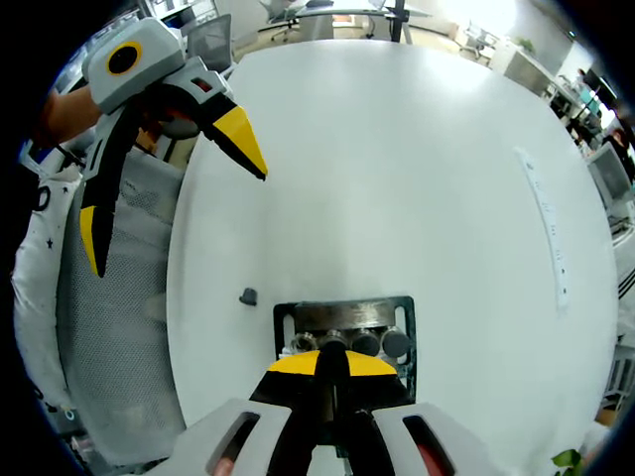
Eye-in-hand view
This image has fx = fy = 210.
Query: Let me know the depth of the vials @ 366,343. Use a full sentence.
Result: The depth of the vials @ 366,343 is 131 millimetres.
Query: Report the depth value at the spot at 318,167. Use a full sentence.
Result: The distance from the camera to the spot at 318,167 is 239 millimetres.
Query: Camera-to-spot at 191,297 range? Use a full sentence.
Result: Looking through the camera, the spot at 191,297 is about 209 millimetres away.
Query: Between the spot at 312,172 and the spot at 334,290, what's closest to the camera? Use a full sentence.
Result: Between the spot at 312,172 and the spot at 334,290, the one closer to the camera is the spot at 334,290.
Query: Between the spot at 404,90 and the spot at 469,264, what's closest to the camera? Use a full sentence.
Result: Of the spot at 404,90 and the spot at 469,264, the one in front from the camera's view is the spot at 469,264.
